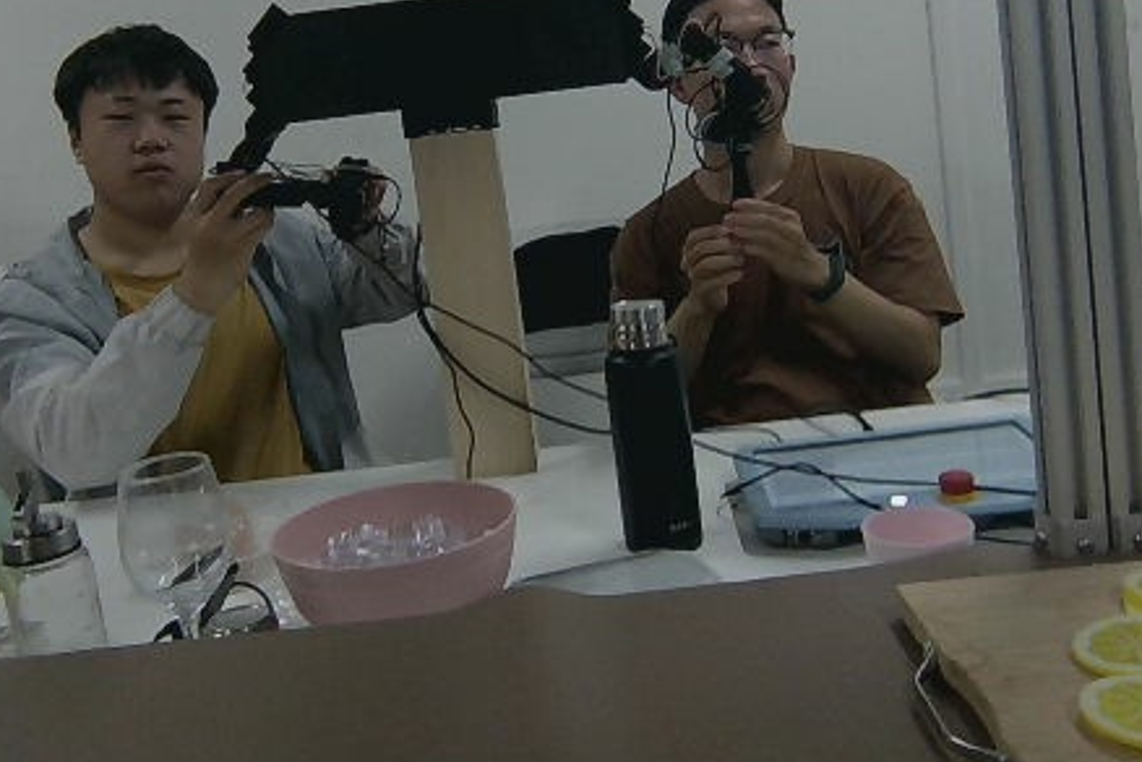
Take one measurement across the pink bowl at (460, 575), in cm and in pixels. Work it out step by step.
Actual size ≈ 17.6 cm
Opposite edges: (276, 566), (511, 536)
Size in the image = sqrt((511 - 276)^2 + (566 - 536)^2) = 237 px
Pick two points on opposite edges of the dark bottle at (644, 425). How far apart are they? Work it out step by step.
Actual size ≈ 6.6 cm
Opposite edges: (614, 429), (689, 420)
Size in the image = sqrt((689 - 614)^2 + (429 - 420)^2) = 76 px
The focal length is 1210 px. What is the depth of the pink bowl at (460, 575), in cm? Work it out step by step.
Distance = focal length * actual size / size in the image = 1210 * 17.6 / 237 = 89.9 cm
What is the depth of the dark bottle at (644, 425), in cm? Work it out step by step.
Distance = focal length * actual size / size in the image = 1210 * 6.6 / 76 = 105.1 cm
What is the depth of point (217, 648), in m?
0.75
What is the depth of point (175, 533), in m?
0.82
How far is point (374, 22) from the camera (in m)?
1.32
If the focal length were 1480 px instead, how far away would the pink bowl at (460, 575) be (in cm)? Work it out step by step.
Distance = focal length * actual size / size in the image = 1480 * 17.6 / 237 = 109.9 cm
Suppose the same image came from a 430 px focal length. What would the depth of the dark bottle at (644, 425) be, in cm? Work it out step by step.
Distance = focal length * actual size / size in the image = 430 * 6.6 / 76 = 37.3 cm
